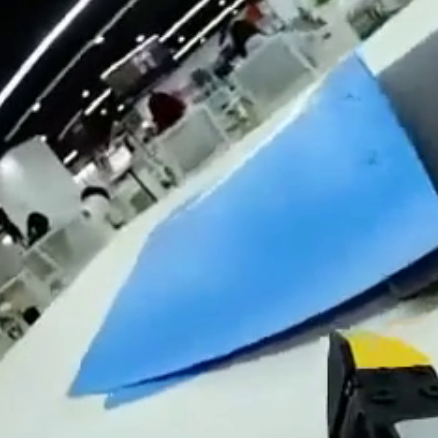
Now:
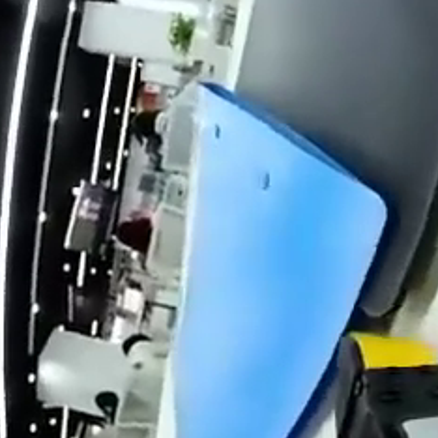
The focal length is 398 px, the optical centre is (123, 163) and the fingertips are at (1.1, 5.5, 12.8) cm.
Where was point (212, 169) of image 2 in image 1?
[317, 124]
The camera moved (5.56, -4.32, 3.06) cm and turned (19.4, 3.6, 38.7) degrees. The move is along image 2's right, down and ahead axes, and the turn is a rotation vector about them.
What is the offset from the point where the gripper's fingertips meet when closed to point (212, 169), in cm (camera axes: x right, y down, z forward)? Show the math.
Match in image 1: (317, 124)
Lens distortion: too large to triangulate
Depth ≈ 28.2 cm
Right of the camera = (x − centre x) × depth / focal length = (212 − 123) × 28.2 / 398 = 6.3 cm
Down from the camera = (y − centre y) × depth / focal length = (169 − 163) × 28.2 / 398 = 0.4 cm
Offset = (right, down, depth) − fingertips = (6.3, 0.4, 28.2) − (1.1, 5.5, 12.8) = (5.2, -5.1, 15.4) cm
Is that point where the fingertips would close? no
